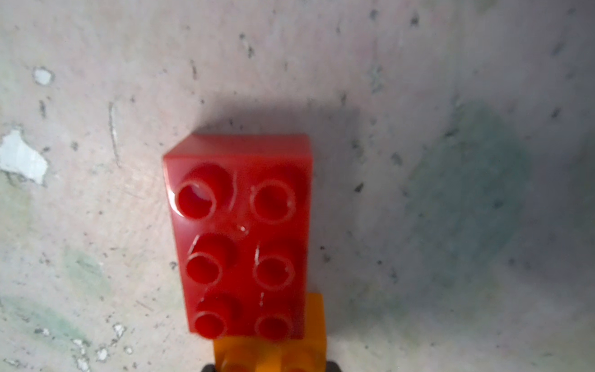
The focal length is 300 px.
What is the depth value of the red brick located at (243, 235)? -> 6.7 centimeters
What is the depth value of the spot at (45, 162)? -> 8.2 centimeters
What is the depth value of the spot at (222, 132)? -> 8.1 centimeters
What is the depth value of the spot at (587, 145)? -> 8.5 centimeters
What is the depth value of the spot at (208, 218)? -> 6.3 centimeters
